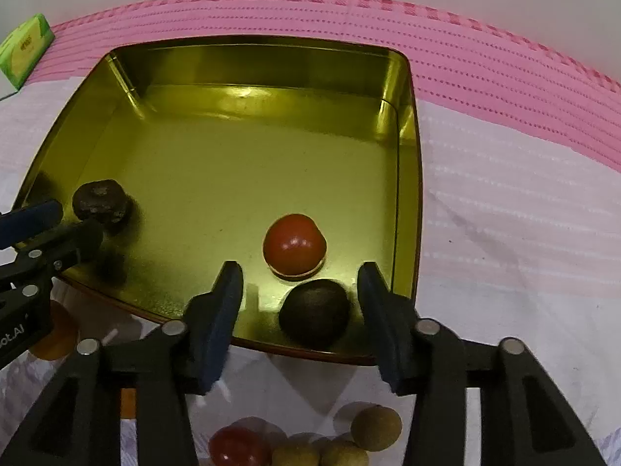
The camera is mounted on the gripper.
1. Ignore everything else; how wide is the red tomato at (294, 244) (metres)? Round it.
0.03 m
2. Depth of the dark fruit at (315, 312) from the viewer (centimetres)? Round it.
14 cm
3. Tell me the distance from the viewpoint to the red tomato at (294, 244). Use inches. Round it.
5 in
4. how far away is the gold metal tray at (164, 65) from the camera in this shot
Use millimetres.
211 mm
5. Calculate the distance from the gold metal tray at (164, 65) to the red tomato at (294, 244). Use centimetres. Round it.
18 cm
